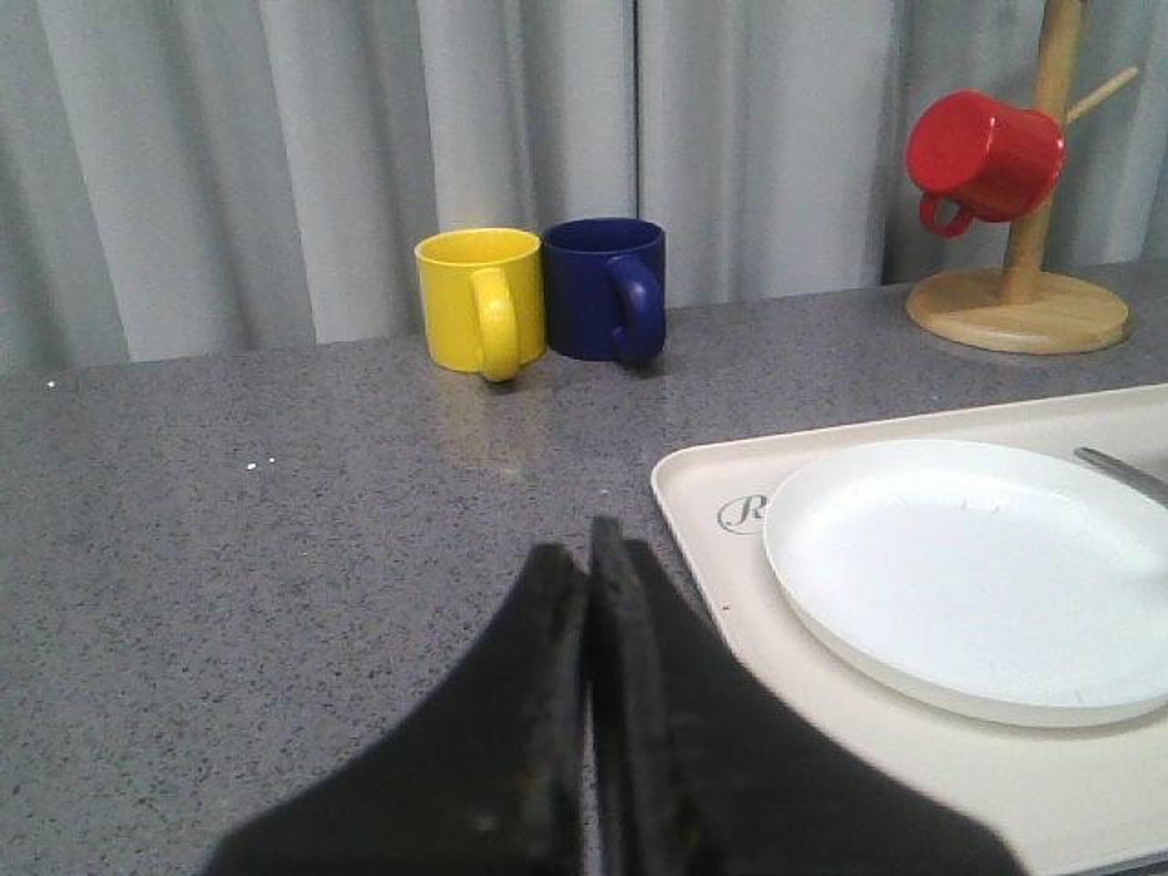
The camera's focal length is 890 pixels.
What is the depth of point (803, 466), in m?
0.457
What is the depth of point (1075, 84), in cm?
70.9
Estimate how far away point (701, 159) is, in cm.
68.2
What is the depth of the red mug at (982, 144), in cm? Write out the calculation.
True size ≈ 8.8 cm
Endpoints: (966, 90), (1004, 220)
Size in pixels = √((1004 − 966)² + (220 − 90)²) = 135 px
Depth = focal length × true size ÷ size in pixels = 890 × 8.8 ÷ 135 = 58.0 cm
